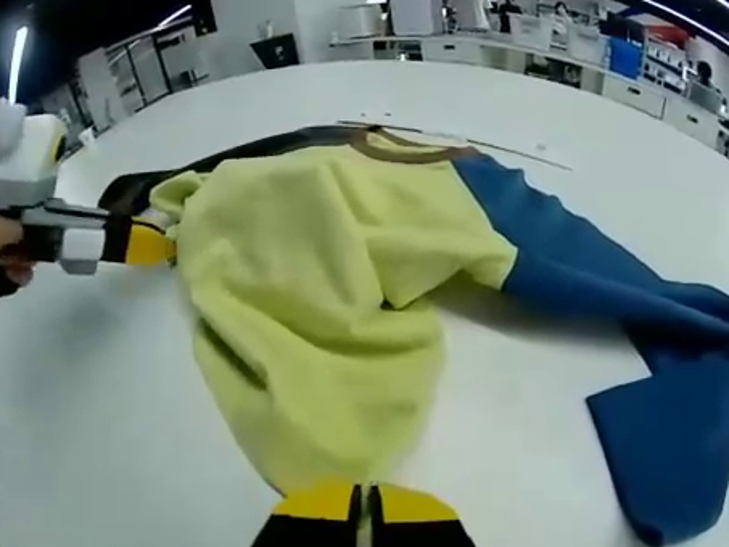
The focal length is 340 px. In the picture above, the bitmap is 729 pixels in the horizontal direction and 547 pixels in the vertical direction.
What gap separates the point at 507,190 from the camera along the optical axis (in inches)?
10.05

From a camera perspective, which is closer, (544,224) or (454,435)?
(454,435)

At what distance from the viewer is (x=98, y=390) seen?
0.523ft

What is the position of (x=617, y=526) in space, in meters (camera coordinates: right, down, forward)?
(0.109, 0.100, 0.081)

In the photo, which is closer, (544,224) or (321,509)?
(321,509)

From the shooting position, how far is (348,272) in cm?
16.8

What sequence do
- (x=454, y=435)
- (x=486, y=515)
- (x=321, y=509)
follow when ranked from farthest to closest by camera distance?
1. (x=454, y=435)
2. (x=486, y=515)
3. (x=321, y=509)

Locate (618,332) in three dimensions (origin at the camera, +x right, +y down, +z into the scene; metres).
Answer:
(0.146, 0.027, 0.153)

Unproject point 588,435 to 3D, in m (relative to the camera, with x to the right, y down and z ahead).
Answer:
(0.103, 0.068, 0.116)

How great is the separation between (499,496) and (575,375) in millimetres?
72

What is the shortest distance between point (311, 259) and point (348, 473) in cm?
10.4

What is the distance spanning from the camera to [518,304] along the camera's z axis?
17.5cm

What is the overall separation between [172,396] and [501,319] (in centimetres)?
18.3

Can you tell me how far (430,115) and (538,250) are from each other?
306 mm

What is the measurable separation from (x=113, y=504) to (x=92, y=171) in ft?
2.796

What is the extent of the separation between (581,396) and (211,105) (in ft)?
3.165

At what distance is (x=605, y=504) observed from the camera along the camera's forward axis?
9.0cm

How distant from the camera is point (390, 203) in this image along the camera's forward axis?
0.651ft

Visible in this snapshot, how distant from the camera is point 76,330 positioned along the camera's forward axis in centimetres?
20.5

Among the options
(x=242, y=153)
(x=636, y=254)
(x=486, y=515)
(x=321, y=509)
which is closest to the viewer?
(x=321, y=509)

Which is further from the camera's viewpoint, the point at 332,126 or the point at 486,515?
the point at 332,126

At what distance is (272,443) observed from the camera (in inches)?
4.99

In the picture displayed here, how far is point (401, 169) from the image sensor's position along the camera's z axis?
29.1 cm
